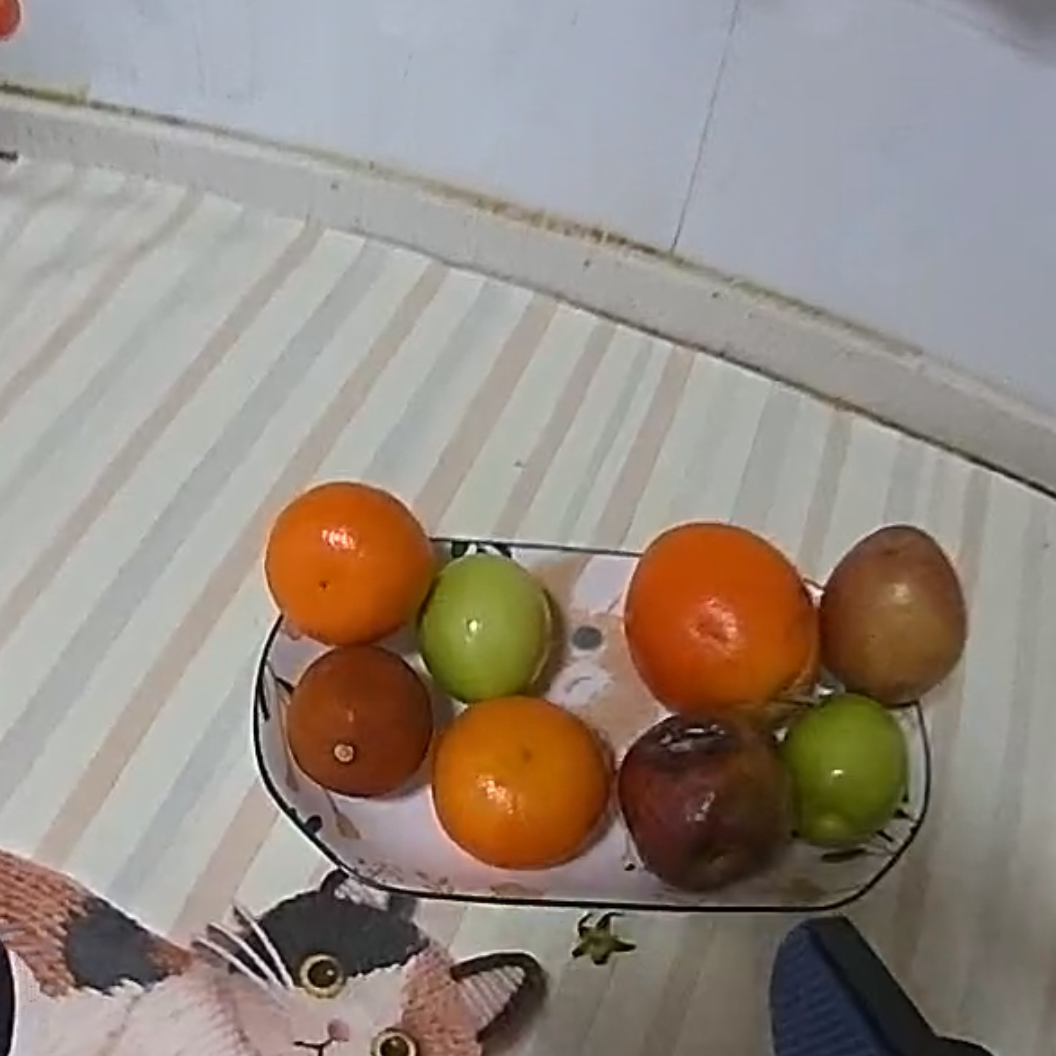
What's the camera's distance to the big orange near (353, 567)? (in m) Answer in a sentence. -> The distance from the camera to the big orange near (353, 567) is 0.397 m.
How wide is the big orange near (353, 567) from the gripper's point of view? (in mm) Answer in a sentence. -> Edge to edge, the big orange near (353, 567) spans 59 mm.
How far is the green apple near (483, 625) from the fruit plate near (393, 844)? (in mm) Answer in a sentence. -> The distance from the green apple near (483, 625) to the fruit plate near (393, 844) is 88 mm.
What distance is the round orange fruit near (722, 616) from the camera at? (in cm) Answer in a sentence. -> The z-distance from the camera to the round orange fruit near (722, 616) is 39.0 cm.
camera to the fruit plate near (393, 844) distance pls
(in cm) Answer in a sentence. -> Measured from the camera, the fruit plate near (393, 844) is 40.2 cm away.
